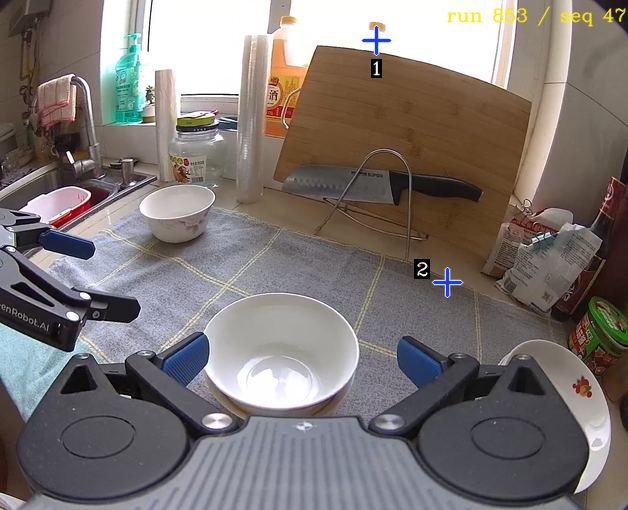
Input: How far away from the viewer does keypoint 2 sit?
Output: About 38.1cm.
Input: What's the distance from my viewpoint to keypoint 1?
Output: About 37.9cm.
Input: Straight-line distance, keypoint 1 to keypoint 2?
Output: About 42.2cm.
